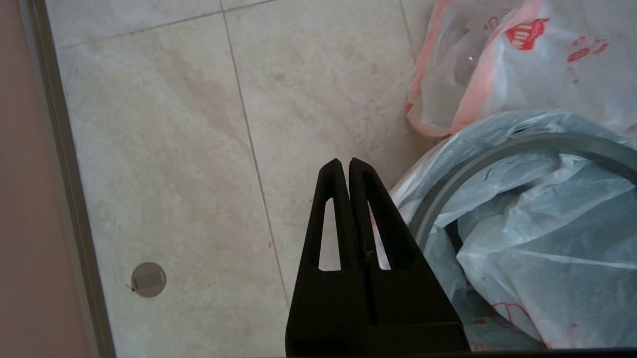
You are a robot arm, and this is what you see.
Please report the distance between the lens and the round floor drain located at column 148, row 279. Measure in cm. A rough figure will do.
58 cm.
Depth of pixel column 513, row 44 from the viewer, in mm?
273 mm.
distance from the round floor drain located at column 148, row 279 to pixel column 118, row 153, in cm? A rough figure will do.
23 cm.
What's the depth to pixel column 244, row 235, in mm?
575 mm.
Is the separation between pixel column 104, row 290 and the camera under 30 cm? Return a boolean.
False
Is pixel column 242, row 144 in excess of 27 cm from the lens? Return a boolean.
True
